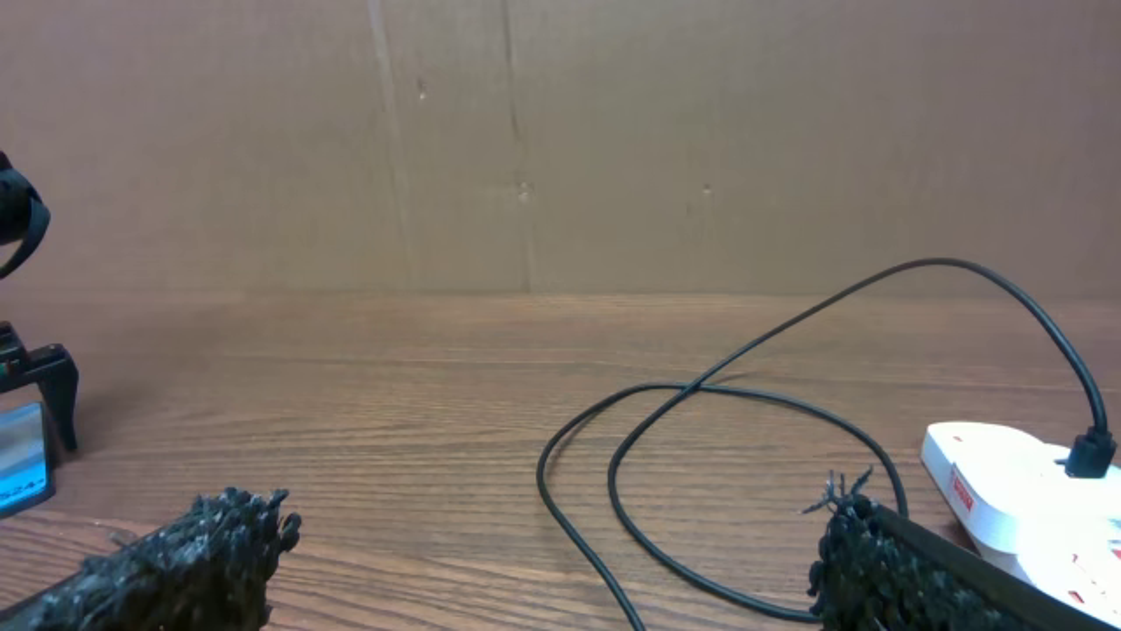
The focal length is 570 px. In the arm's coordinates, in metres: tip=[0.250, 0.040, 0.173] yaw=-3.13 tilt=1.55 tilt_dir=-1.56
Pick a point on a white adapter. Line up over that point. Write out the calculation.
White adapter: pixel (1041, 516)
Going straight down, the gripper lands: below the picture
Error right in the picture ≈ 0.212 m
Error up in the picture ≈ 0.124 m
Picture right, in the arm's axes = (cos(yaw), sin(yaw)) = (cos(-3.13), sin(-3.13)) = (-1.000, -0.012)
Picture up, in the arm's axes = (-sin(yaw), cos(yaw)) = (0.012, -1.000)
Move = error right * picture right + error up * picture up = 0.212 * (-1.000, -0.012) + 0.124 * (0.012, -1.000) = (-0.211, -0.127) m
Goal = tip + move = (0.250, 0.040) + (-0.211, -0.127) = (0.039, -0.087) m
Length of the move = sqrt((-0.211)^2 + (-0.127)^2) = 0.246 m
Already lined up (within 0.02 m)? 0.246 >= 0.02, so no
